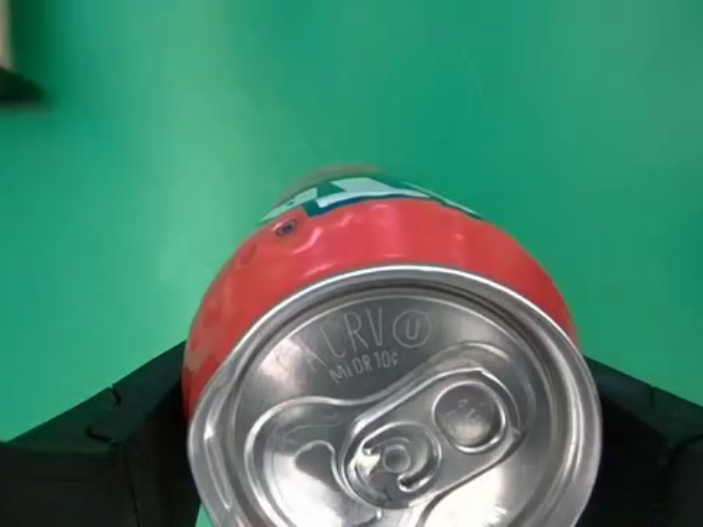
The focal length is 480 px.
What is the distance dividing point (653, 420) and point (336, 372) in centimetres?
4.5

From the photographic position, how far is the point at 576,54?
1.058 feet

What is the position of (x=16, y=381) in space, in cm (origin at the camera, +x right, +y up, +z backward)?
(-20.0, -7.0, -26.8)

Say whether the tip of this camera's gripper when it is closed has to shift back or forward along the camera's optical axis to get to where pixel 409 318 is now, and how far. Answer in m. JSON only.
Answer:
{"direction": "back", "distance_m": 0.033}

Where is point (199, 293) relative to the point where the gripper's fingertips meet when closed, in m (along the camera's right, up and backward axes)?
(-0.095, 0.002, -0.173)

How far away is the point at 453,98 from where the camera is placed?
307mm

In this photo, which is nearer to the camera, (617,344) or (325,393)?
(325,393)

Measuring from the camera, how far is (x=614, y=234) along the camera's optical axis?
329 mm

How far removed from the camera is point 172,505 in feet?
0.25

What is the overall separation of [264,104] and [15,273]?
0.18 m

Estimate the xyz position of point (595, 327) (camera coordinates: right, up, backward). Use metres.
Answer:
(0.164, -0.043, -0.328)

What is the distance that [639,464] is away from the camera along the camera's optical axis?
0.07 m

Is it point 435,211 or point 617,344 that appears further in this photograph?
point 617,344

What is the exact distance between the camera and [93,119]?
27.6cm

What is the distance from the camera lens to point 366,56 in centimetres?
29.8

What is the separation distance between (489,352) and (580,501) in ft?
0.09

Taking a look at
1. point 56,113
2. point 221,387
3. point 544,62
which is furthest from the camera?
point 544,62

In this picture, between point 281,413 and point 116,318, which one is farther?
point 116,318

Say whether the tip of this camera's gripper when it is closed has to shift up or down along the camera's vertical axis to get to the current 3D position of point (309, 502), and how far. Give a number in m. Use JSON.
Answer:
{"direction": "down", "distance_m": 0.021}

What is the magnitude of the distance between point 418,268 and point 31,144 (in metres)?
0.29

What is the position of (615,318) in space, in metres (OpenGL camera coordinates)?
(0.179, -0.037, -0.331)

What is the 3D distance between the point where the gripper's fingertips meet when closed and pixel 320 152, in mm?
205

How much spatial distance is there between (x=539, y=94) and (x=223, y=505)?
31.9 centimetres

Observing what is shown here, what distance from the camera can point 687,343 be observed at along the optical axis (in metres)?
0.34

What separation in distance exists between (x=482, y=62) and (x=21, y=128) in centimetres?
28.8

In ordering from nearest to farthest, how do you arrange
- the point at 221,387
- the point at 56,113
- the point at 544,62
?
the point at 221,387 < the point at 56,113 < the point at 544,62

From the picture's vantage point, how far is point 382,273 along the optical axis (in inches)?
2.95
